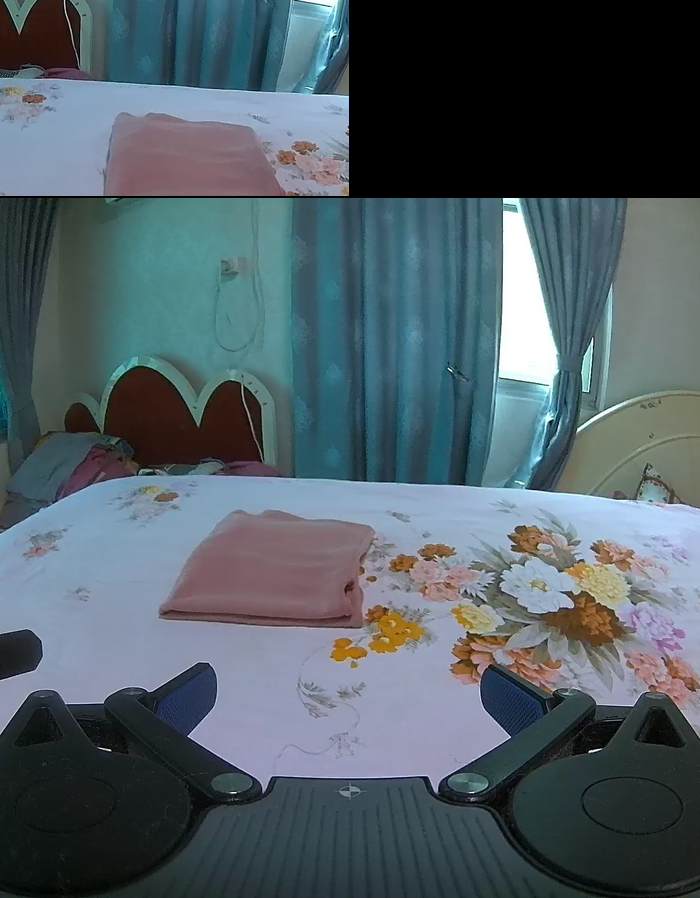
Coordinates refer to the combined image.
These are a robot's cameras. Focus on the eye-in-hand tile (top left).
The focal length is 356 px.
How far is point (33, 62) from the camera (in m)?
1.58
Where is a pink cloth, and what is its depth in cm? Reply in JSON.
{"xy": [189, 167], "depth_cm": 47.5}
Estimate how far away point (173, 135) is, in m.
0.57
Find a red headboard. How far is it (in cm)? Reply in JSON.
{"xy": [3, 19], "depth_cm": 149.7}
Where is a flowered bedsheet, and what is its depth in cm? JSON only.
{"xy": [13, 163], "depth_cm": 42.8}
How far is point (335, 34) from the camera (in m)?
1.58
